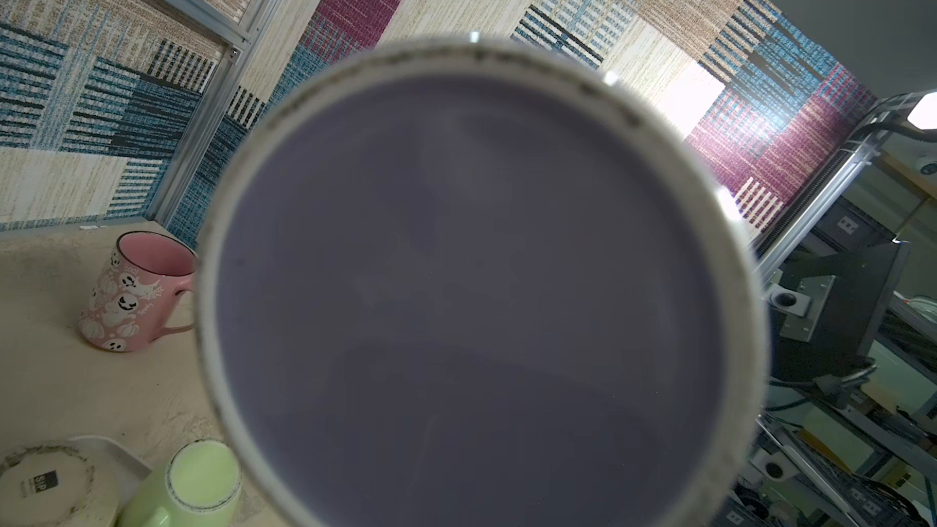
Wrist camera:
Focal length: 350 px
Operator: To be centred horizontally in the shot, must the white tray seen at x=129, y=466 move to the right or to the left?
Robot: right
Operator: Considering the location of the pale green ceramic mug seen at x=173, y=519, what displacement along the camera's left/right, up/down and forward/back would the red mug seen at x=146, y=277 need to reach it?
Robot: right by 5 inches, down by 6 inches, back by 6 inches
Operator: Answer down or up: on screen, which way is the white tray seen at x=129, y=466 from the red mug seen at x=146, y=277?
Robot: down
